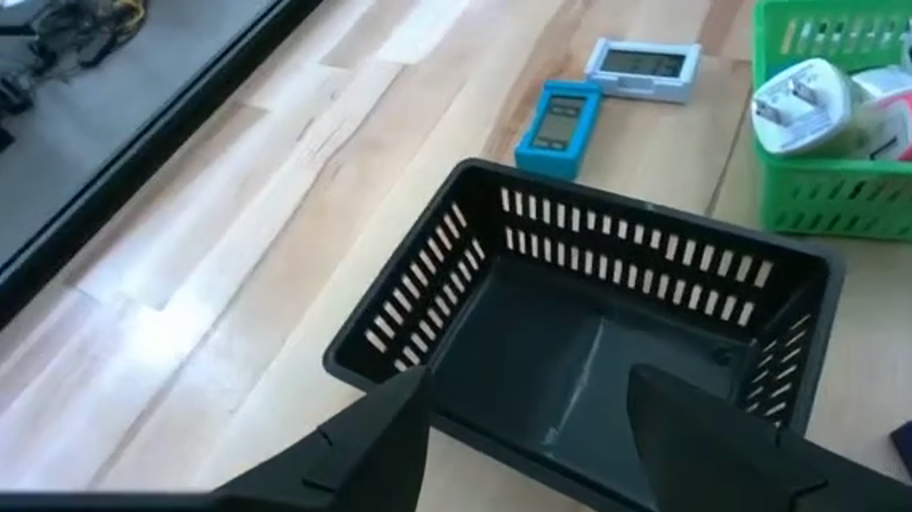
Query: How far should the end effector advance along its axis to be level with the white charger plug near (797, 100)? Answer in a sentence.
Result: For the fingertips to be even with the white charger plug near (797, 100), the arm must advance 100 mm.
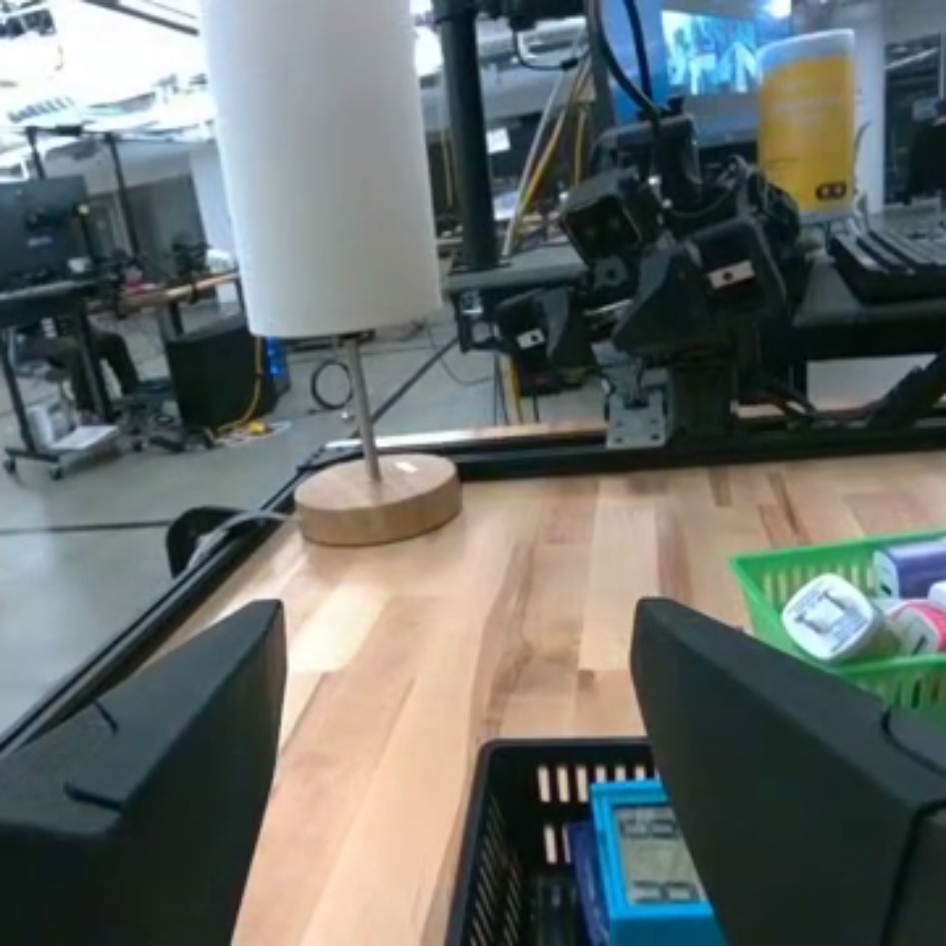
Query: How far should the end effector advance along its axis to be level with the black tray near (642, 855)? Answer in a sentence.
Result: For the fingertips to be even with the black tray near (642, 855), the arm must advance 105 mm.
